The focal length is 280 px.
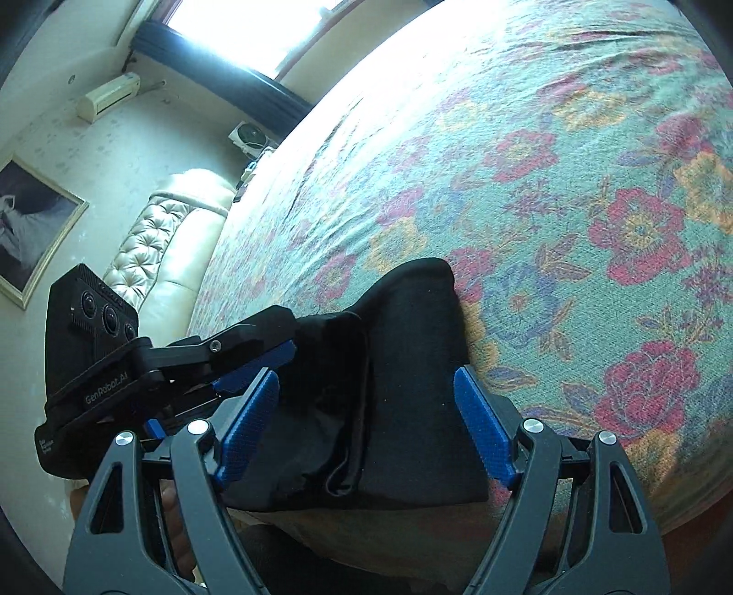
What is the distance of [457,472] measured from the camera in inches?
5.12

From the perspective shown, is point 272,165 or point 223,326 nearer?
point 223,326

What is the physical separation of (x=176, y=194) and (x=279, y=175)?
1.078 metres

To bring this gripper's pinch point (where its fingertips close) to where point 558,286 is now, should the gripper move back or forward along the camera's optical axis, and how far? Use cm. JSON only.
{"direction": "forward", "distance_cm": 2.8}

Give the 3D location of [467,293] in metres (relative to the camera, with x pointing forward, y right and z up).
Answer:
(0.212, 0.077, 0.003)

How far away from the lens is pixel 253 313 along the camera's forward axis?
560 millimetres

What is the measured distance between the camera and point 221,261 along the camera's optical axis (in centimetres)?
114.9

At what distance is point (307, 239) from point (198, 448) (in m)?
0.472

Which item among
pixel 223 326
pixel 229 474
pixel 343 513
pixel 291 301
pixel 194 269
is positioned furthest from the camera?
pixel 194 269

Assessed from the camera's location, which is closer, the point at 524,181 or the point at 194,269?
the point at 524,181

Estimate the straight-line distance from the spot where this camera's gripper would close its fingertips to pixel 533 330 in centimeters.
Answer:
11.2

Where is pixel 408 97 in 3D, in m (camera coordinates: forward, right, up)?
(0.464, 0.079, 0.404)

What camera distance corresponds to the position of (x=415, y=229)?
288mm

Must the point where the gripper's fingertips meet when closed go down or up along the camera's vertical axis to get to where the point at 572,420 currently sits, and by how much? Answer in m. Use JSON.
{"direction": "down", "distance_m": 0.035}

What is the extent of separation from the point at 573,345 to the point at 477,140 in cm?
24.6

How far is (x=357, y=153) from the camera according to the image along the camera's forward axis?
20.09 inches

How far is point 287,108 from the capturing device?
2.475 meters

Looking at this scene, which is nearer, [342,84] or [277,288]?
[277,288]

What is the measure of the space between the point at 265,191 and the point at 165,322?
815 millimetres

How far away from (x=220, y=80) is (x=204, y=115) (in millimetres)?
508

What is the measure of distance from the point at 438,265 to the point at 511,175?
12.1 cm

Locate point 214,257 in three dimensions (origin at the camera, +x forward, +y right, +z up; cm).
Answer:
(138.1, -85.6, 21.6)

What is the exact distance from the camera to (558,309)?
152 millimetres

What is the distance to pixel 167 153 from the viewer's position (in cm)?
184.4

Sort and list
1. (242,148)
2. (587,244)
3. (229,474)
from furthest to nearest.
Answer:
(242,148)
(587,244)
(229,474)

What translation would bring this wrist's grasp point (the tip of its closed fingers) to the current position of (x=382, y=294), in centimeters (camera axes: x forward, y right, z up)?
(8.5, 0.9, 3.8)

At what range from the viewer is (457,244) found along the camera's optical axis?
238 mm
